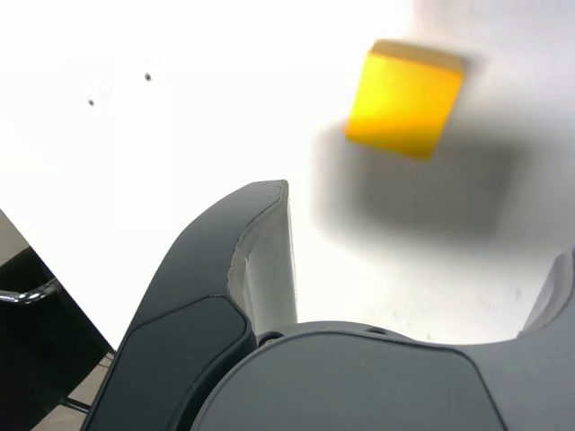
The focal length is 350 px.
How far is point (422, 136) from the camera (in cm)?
15.1
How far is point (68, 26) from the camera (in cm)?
22.4
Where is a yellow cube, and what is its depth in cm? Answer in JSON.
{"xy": [410, 84], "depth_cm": 14.3}
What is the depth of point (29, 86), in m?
0.262
